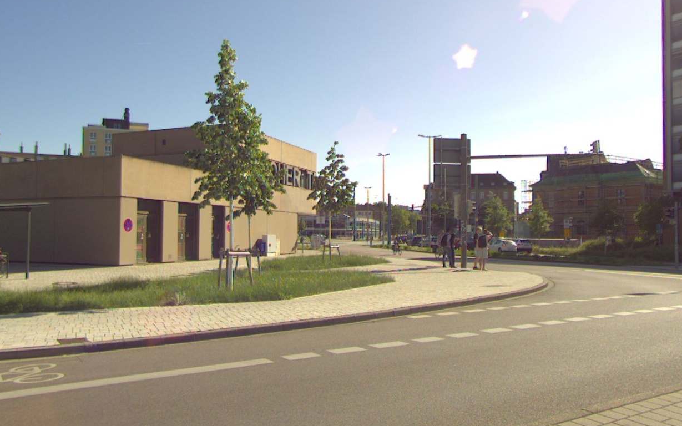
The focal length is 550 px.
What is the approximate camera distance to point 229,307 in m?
10.1

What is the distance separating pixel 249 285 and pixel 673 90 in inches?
3192

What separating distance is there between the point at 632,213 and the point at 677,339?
77.1m

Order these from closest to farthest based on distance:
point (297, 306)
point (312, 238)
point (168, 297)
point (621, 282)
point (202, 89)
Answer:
point (297, 306) < point (168, 297) < point (202, 89) < point (621, 282) < point (312, 238)

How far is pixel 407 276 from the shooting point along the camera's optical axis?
18334mm

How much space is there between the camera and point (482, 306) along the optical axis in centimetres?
1098

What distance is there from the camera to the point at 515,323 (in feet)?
29.8

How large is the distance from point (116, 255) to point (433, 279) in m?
13.4

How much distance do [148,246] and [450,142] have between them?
15.2 m

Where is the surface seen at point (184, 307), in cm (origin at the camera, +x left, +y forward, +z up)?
(294, 1002, -170)

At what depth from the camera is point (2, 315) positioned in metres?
9.16

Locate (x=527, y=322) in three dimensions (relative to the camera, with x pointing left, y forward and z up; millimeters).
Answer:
(-2972, 9087, -1692)

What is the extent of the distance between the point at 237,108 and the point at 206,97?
36.5 inches

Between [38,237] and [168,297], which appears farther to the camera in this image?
[38,237]

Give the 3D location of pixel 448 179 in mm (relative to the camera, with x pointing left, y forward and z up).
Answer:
(-5157, 27037, 1546)

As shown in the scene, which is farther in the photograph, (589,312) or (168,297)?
(168,297)

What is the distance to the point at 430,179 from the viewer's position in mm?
26956

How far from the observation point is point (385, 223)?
76822mm

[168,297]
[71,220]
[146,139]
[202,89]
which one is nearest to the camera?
[168,297]

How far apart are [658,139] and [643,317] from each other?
78942 millimetres

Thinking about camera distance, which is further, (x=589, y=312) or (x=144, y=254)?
(x=144, y=254)

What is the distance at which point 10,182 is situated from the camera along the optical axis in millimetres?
24635

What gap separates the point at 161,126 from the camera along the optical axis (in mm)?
32689
